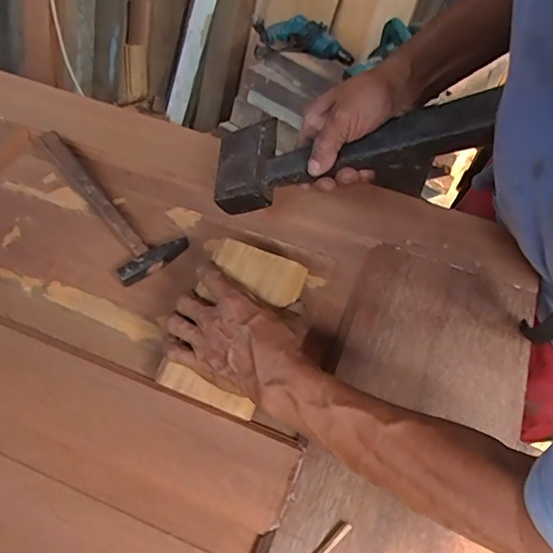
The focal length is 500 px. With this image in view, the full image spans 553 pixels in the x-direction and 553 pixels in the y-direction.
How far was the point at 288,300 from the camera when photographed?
520 mm

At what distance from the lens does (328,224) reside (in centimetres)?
65.6

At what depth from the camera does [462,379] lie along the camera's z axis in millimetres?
528

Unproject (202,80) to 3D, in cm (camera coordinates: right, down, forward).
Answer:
(-25.9, -68.4, 175.8)

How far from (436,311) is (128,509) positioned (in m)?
0.38

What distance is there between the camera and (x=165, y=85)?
200.2 cm

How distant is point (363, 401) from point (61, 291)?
37.3 centimetres

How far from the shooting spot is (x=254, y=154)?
0.57 m

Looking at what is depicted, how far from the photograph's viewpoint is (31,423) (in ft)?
1.62

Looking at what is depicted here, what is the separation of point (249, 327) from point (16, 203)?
0.39 meters

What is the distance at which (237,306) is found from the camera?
474 mm

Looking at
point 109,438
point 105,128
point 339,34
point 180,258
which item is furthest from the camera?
point 339,34

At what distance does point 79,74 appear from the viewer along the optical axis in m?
1.69

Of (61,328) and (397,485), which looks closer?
(397,485)

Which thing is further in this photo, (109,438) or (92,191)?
(92,191)

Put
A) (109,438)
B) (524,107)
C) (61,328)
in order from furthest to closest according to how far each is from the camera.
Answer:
(61,328) > (109,438) > (524,107)

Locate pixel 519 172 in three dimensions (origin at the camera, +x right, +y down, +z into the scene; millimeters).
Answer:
(191, -82, 395)

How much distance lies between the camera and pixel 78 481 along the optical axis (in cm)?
47.0

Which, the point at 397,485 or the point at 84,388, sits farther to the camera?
the point at 84,388

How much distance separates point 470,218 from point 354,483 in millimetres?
387

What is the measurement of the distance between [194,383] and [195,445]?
0.06 meters

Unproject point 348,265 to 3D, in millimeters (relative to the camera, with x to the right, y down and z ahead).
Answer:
(88, -13, 620)

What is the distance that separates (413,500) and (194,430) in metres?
0.23
